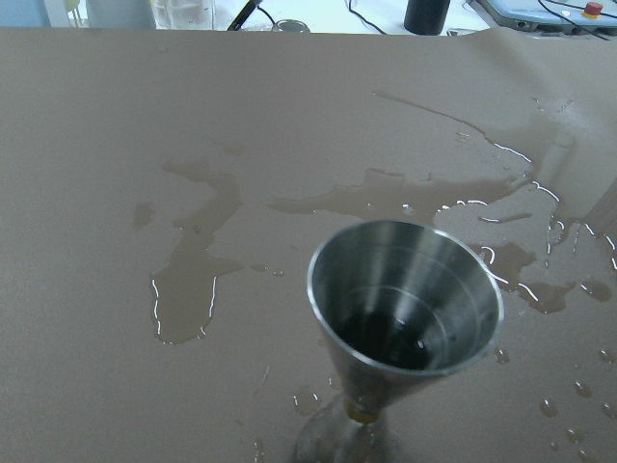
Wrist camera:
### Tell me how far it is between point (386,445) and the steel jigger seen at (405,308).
91 mm

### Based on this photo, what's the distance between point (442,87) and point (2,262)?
386 mm

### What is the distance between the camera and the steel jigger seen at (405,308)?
137 mm

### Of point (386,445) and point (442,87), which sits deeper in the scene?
Point (442,87)

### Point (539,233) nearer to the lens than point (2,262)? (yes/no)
No

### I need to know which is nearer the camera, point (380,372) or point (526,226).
Point (380,372)

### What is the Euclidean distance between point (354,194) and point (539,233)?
126 mm

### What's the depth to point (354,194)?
312 mm

